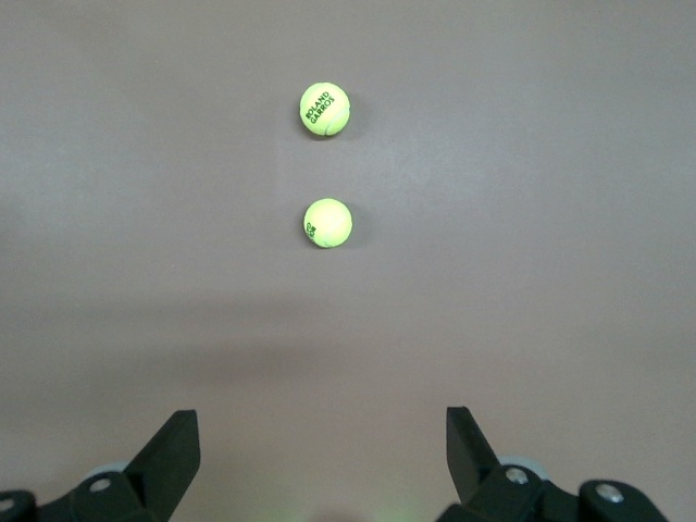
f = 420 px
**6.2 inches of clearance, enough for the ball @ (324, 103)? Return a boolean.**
True

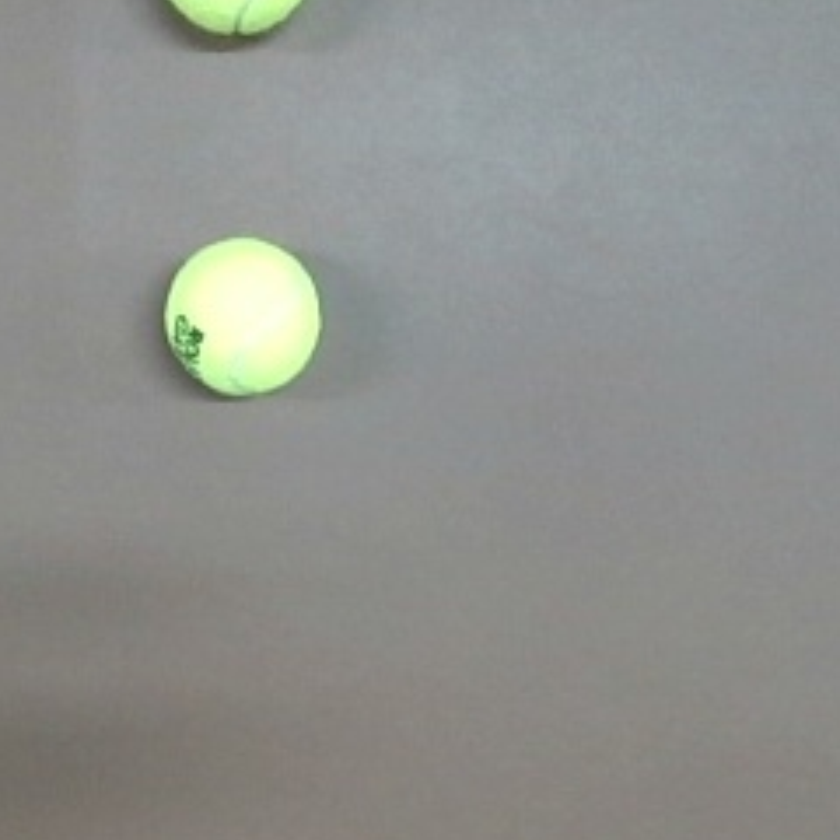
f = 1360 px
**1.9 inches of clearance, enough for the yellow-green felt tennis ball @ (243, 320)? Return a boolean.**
False

